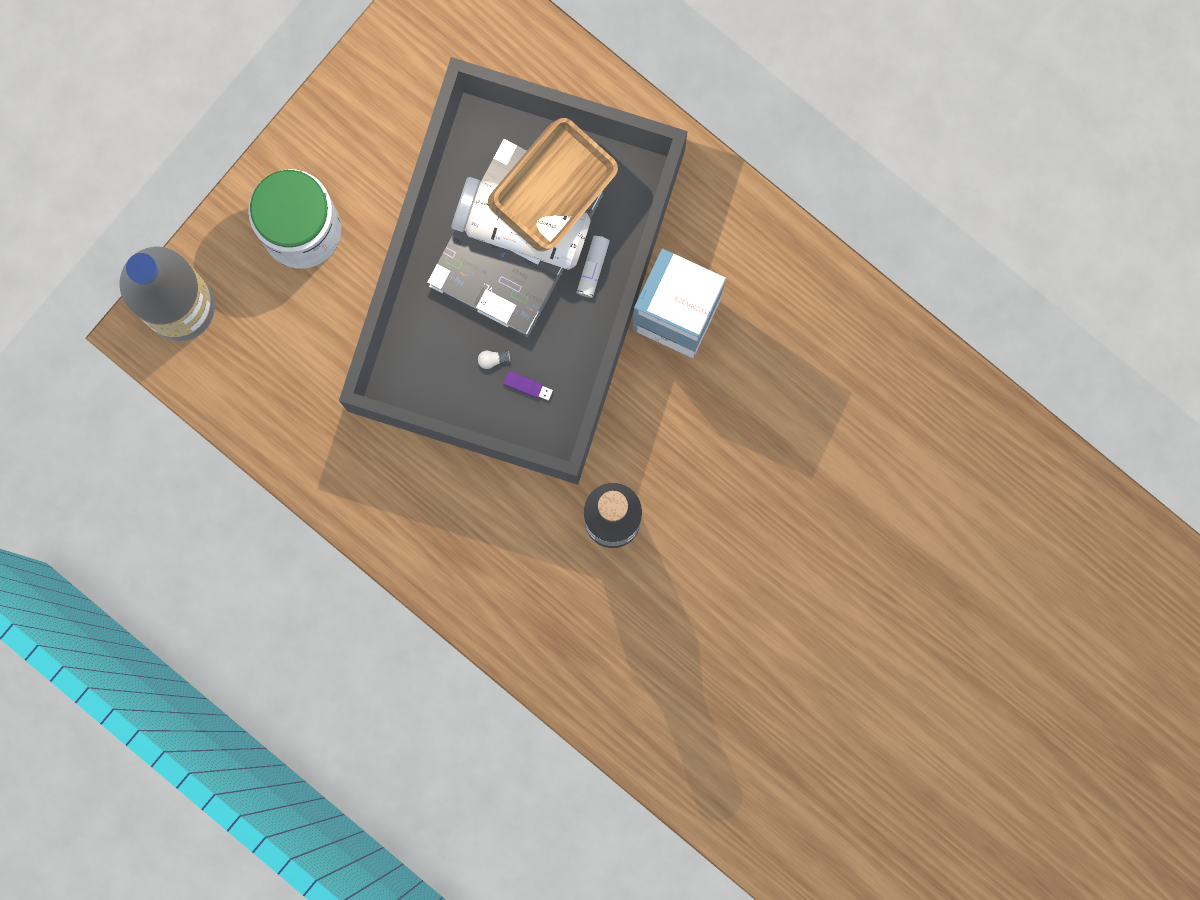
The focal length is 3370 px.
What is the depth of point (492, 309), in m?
3.592
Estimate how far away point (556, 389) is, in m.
3.620
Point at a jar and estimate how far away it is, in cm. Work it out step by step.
Pixel: (295, 218)
Opposite edges: (258, 237), (331, 200)
Span in pixels = sqrt((331 - 258)^2 + (237 - 200)^2) = 82 px
True span ≈ 8.5 cm
Distance = focal length * true span / span in pixels = 3370 * 8.5 / 82 = 349.3 cm
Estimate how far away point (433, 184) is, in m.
3.639
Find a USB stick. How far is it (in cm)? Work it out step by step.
Pixel: (527, 386)
Opposite edges: (506, 377), (550, 395)
Span in pixels = sqrt((550 - 506)^2 + (395 - 377)^2) = 48 px
True span ≈ 5.0 cm
Distance = focal length * true span / span in pixels = 3370 * 5.0 / 48 = 351.0 cm
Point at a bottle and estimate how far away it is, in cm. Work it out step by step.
Pixel: (167, 294)
Opposite edges: (141, 319), (192, 268)
Span in pixels = sqrt((192 - 141)^2 + (319 - 268)^2) = 72 px
True span ≈ 7.3 cm
Distance = focal length * true span / span in pixels = 3370 * 7.3 / 72 = 341.7 cm
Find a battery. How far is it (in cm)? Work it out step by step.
Pixel: (593, 266)
Opposite edges: (584, 296), (601, 237)
Span in pixels = sqrt((601 - 584)^2 + (296 - 237)^2) = 61 px
True span ≈ 6.7 cm
Distance = focal length * true span / span in pixels = 3370 * 6.7 / 61 = 370.1 cm
